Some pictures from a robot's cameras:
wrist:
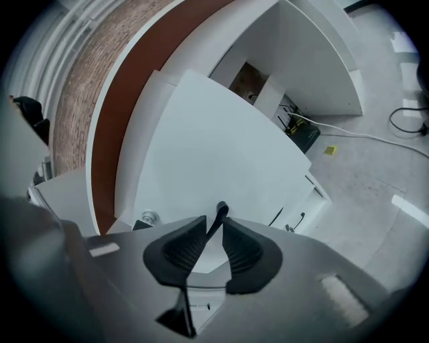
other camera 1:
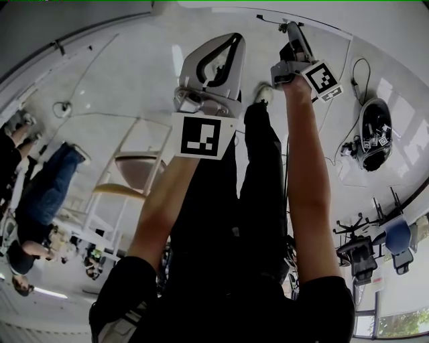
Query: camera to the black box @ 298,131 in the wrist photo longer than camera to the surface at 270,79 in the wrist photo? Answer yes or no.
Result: yes
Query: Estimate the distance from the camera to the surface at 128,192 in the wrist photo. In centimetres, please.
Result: 15.5
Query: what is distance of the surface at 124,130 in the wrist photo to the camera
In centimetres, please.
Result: 12.5
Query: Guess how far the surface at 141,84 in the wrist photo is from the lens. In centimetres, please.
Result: 10.3
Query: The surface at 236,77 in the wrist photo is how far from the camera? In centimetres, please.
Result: 52.6
